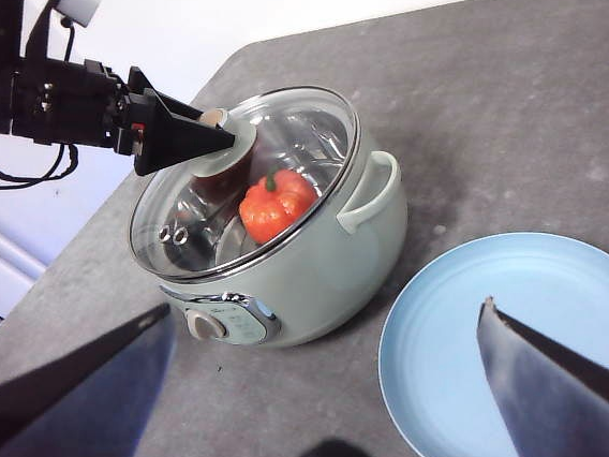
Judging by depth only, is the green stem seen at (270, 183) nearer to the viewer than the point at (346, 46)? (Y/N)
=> Y
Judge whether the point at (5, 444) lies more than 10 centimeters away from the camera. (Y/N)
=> N
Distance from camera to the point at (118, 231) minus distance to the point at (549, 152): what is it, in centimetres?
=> 32.6 centimeters
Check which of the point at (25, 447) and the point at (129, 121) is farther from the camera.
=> the point at (129, 121)
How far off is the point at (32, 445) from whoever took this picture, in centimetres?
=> 7.4 centimeters
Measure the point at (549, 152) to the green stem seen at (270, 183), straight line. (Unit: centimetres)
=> 27.3 centimeters
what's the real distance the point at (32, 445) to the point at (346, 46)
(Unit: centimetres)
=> 81.0 centimeters
